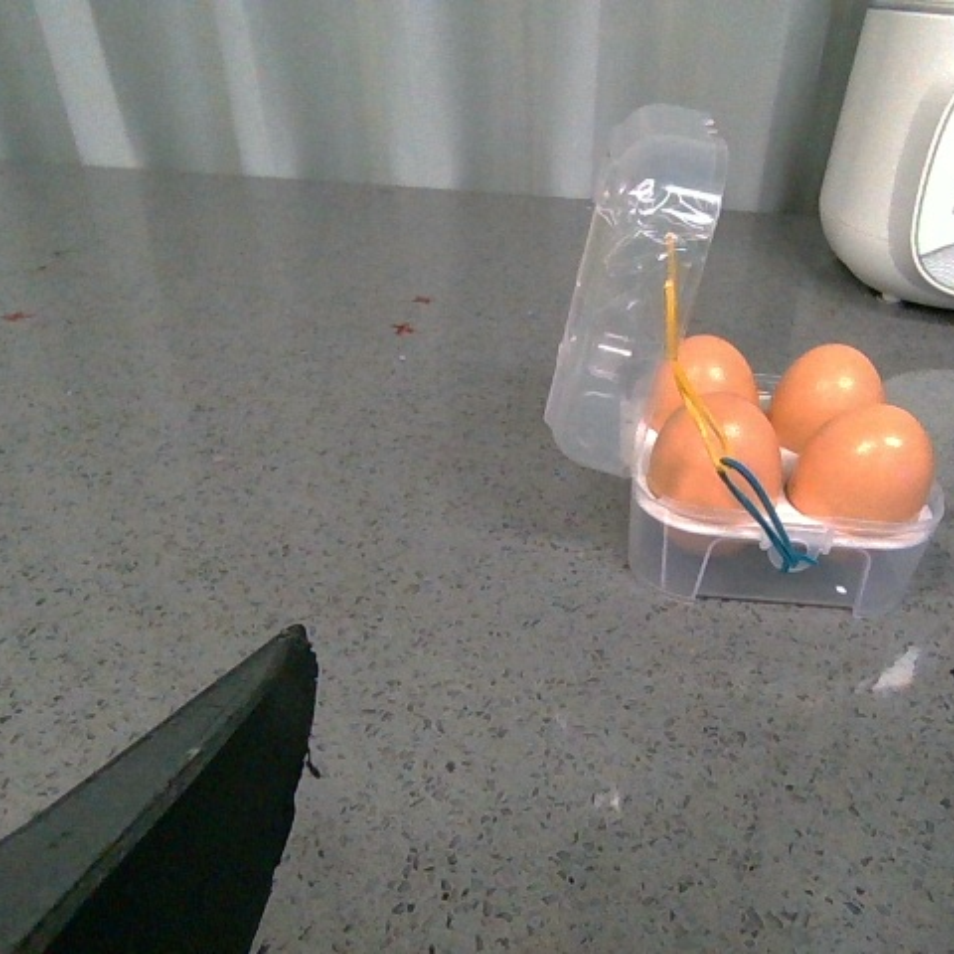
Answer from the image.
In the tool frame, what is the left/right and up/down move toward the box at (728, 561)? Right by 4.1 cm / down by 7.4 cm.
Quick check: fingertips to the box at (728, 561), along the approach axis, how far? 12.5 cm.
